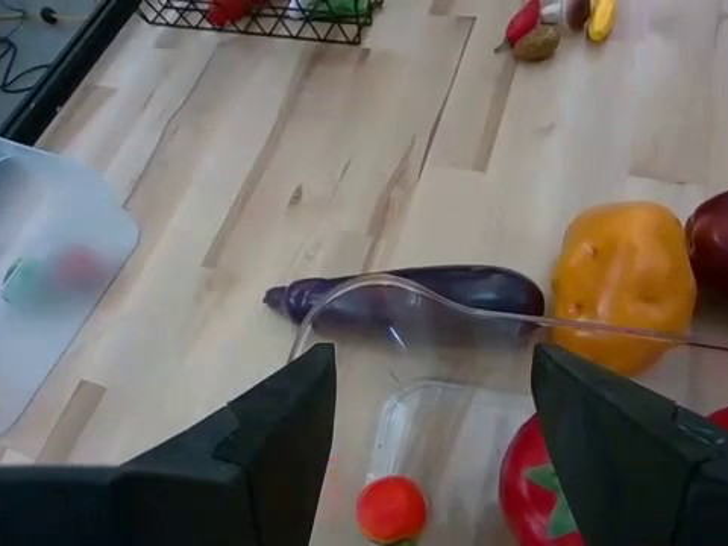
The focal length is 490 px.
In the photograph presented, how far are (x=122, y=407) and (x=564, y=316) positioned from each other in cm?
26.9

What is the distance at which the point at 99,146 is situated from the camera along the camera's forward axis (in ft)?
1.434

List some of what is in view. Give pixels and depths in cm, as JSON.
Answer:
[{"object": "small red ball", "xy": [393, 508], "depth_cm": 22.1}]

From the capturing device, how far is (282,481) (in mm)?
72

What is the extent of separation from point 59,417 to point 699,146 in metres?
0.443

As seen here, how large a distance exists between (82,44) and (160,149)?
0.170 meters

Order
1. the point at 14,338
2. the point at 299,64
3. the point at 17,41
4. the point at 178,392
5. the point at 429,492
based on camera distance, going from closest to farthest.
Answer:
the point at 429,492
the point at 178,392
the point at 14,338
the point at 299,64
the point at 17,41

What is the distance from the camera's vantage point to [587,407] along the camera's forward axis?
79 millimetres

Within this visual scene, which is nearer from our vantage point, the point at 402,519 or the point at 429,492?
the point at 402,519

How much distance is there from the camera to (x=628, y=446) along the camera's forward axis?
68mm

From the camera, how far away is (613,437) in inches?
2.82

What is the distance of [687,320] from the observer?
215mm

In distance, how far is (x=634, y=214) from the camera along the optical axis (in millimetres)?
227

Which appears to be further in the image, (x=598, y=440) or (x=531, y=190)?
(x=531, y=190)

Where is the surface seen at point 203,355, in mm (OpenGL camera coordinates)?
(-101, -52, -317)

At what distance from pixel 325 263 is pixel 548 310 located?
144 mm

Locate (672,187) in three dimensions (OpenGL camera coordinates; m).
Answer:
(0.190, 0.053, -0.291)

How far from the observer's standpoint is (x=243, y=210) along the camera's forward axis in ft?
1.197
